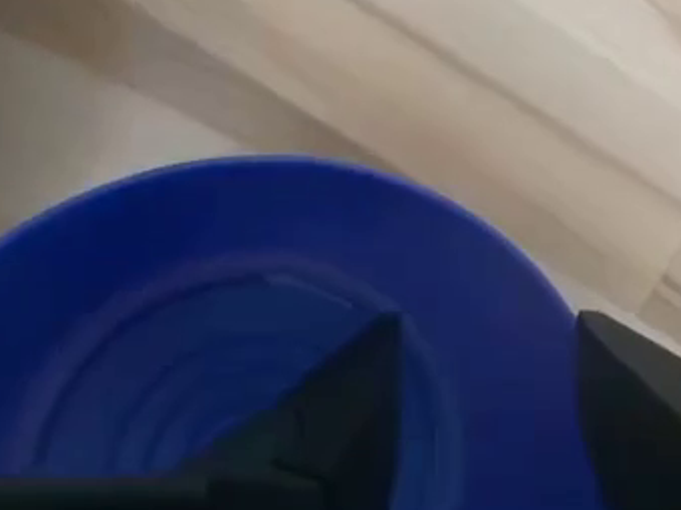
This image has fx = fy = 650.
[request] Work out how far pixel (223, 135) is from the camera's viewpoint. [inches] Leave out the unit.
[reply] 5.8
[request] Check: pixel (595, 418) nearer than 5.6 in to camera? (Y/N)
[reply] Y
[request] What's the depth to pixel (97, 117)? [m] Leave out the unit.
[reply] 0.147
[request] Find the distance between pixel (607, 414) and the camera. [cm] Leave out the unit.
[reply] 8.7
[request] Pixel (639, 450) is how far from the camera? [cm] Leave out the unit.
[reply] 7.7
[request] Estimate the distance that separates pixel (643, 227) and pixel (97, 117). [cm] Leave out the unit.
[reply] 12.5
